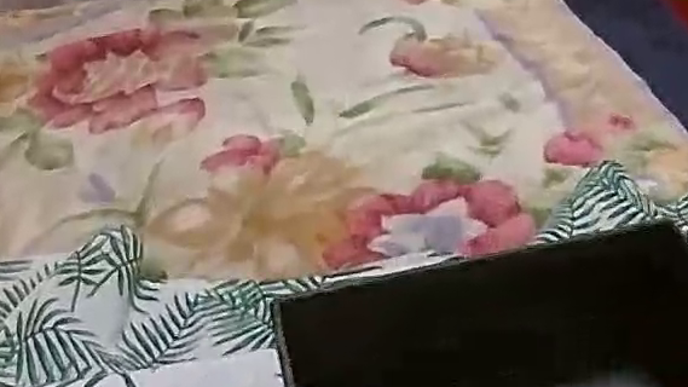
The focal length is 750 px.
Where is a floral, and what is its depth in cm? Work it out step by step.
Location: (450, 217)
Opposite edges: (344, 227), (525, 210)
Span in the image = √((525 − 344)² + (227 − 210)²) = 182 px
Physical span ≈ 18.1 cm
Distance from the camera = focal length × physical span ÷ span in the image = 750 × 18.1 ÷ 182 = 74.6 cm
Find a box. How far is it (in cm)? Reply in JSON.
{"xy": [618, 321], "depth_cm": 24.1}
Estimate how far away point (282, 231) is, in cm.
72.6
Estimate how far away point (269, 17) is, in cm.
112.2
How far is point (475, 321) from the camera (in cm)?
22.2
